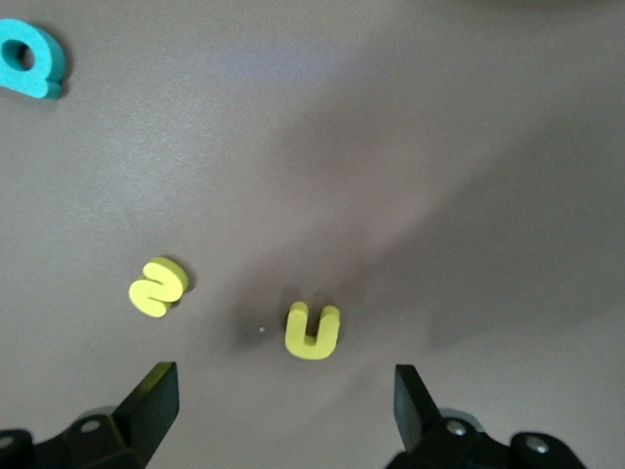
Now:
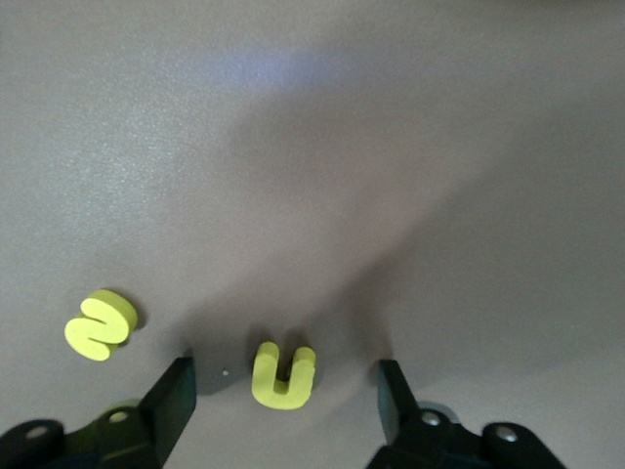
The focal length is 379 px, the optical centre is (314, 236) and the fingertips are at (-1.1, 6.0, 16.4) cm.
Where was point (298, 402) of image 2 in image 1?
[325, 352]
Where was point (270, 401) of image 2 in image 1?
[301, 352]
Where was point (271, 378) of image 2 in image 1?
[302, 332]
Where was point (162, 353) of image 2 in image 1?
[208, 312]
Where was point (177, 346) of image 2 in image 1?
[220, 306]
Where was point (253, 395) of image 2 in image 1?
[286, 347]
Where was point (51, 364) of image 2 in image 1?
[115, 323]
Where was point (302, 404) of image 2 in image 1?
[328, 354]
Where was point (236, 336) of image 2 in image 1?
[272, 296]
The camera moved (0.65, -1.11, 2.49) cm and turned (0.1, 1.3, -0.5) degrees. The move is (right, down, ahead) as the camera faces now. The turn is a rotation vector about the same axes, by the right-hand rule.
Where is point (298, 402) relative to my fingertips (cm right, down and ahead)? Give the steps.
In image 1: (325, 352)
Lens distortion: small
With the camera's turn undone = (325, 352) rotated by (-0.1, -1.3, 0.5) degrees = (315, 353)
Disparity in y = 353 − 402 = -49 px
Pixels from centre = 353 − 236 = 117 px
Depth = (focal length × move down − pixels from centre × move ahead) / disparity = (379 × (-1.11) − 117 × 2.49) / (-49) = (-420.69 − 291.33) / (-49) = -712.02 / (-49) = 14.5 cm
Right of the camera = (x − centre x) × depth / focal length = (298 − 314) × 14.5 / 379 = -0.6 cm
Down from the camera = (y − centre y) × depth / focal length = (402 − 236) × 14.5 / 379 = 6.4 cm
From the fingertips = (right, down, depth) − fingertips = (-0.6, 6.4, 14.5) − (-1.1, 6.0, 16.4) = (0.5, 0.4, -1.9) cm
Between the fingers? yes
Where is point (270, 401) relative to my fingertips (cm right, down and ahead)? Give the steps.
In image 1: (301, 352)
Lens distortion: small
With the camera's turn undone = (301, 352) rotated by (-0.1, -1.3, 0.5) degrees = (291, 353)
Disparity in y = 353 − 401 = -48 px
Pixels from centre = 353 − 236 = 117 px
Depth = (focal length × move down − pixels from centre × move ahead) / disparity = (379 × (-1.11) − 117 × 2.49) / (-48) = (-420.69 − 291.33) / (-48) = -712.02 / (-48) = 14.8 cm
Right of the camera = (x − centre x) × depth / focal length = (270 − 314) × 14.8 / 379 = -1.7 cm
Down from the camera = (y − centre y) × depth / focal length = (401 − 236) × 14.8 / 379 = 6.4 cm
From the fingertips = (right, down, depth) − fingertips = (-1.7, 6.4, 14.8) − (-1.1, 6.0, 16.4) = (-0.6, 0.4, -1.6) cm
Between the fingers? yes
